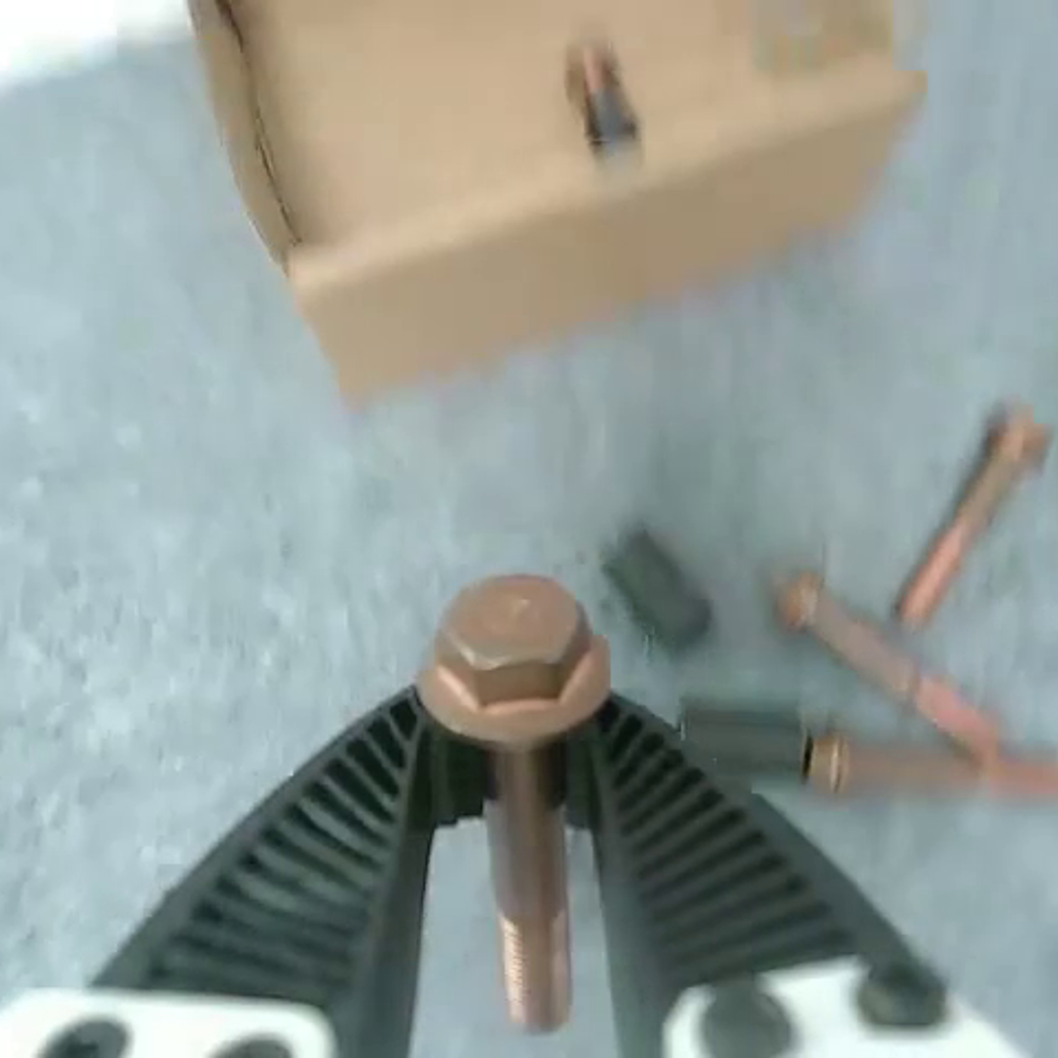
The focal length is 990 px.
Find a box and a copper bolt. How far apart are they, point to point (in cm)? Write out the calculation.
Box: pixel (358, 109), depth ≈ 36.8 cm
Copper bolt: pixel (1019, 441), depth ≈ 30.5 cm
Difference across the image ≈ 25.1 cm
Depth difference = 36.8 − 30.5 = 6.3 cm
Straight-line distance = √(difference across the image² + depth difference²) = √(25.1² + 6.3²) = 25.9 cm
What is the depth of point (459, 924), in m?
0.272
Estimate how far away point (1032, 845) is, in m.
0.276
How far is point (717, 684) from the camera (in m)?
0.294
